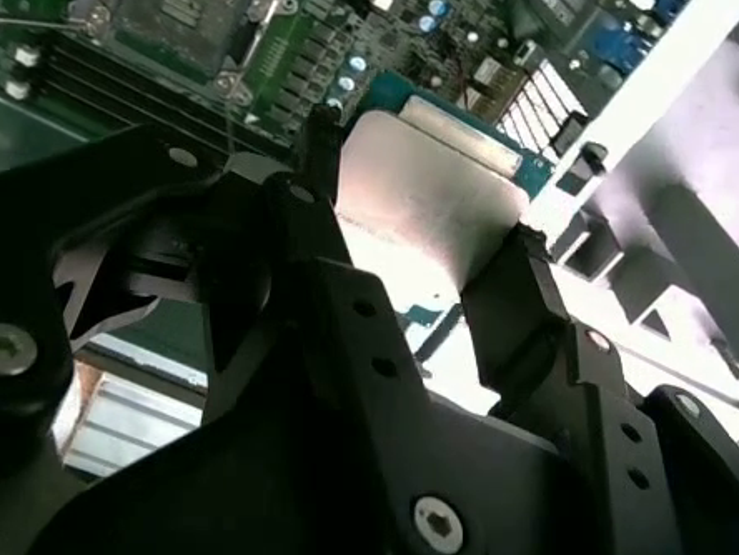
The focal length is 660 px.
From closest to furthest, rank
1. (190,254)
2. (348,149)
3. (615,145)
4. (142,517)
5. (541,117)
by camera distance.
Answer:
(142,517) < (190,254) < (348,149) < (615,145) < (541,117)

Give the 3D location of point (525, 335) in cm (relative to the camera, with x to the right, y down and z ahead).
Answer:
(3.1, 1.1, 13.1)

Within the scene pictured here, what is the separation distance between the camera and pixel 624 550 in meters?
0.072

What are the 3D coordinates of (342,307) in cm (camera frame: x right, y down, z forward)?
(-0.3, 0.4, 8.3)

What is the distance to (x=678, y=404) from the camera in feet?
0.363

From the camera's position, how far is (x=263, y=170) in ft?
0.399

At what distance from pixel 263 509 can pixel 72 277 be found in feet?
0.134

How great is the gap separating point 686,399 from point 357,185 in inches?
2.93

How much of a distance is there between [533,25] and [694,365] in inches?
12.05

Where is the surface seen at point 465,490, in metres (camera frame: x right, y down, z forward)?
(0.010, 0.022, 0.068)

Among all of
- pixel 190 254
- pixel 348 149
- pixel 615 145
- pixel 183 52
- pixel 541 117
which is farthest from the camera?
pixel 183 52

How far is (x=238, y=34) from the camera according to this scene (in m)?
0.336

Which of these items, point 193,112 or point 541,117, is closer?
point 541,117

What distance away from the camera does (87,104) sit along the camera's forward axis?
0.359 metres

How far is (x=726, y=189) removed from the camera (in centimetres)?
40.1

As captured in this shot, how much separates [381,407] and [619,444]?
3.7cm

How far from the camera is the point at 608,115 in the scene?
0.205 meters

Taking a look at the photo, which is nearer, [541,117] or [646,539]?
[646,539]

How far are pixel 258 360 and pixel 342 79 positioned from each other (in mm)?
277

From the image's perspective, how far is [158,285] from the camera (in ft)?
0.336

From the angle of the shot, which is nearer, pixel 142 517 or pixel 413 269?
pixel 142 517

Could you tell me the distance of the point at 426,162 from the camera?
0.449 ft

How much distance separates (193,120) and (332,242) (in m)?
0.289
